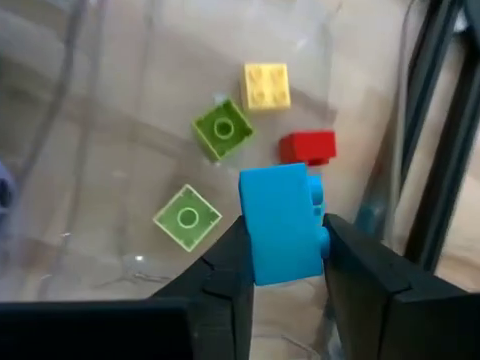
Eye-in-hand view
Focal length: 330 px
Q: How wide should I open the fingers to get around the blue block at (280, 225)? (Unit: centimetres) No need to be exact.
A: 2 cm
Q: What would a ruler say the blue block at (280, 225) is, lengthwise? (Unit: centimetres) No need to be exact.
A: 3 cm
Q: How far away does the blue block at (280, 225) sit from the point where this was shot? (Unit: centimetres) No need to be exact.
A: 9 cm
